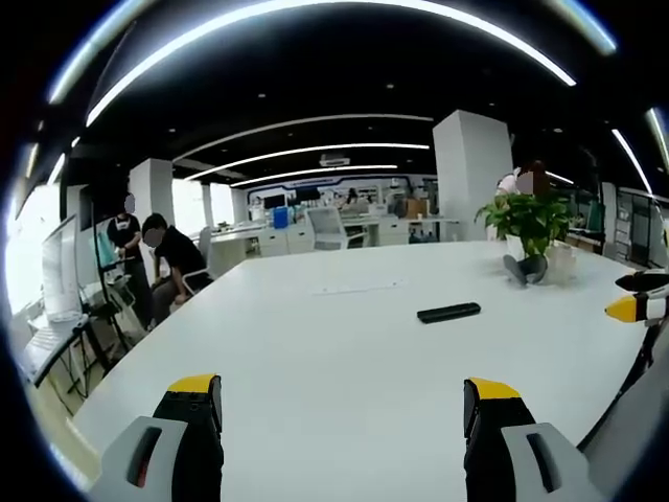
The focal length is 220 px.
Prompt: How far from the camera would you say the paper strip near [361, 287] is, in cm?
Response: 63.9 cm

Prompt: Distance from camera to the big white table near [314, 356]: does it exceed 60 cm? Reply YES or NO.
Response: NO

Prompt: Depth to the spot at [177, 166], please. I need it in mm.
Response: 3078 mm

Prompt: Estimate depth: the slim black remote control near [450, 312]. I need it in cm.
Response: 42.6 cm

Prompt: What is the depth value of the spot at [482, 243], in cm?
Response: 108.4 cm

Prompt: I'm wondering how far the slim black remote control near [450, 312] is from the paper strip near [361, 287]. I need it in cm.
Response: 27.9 cm

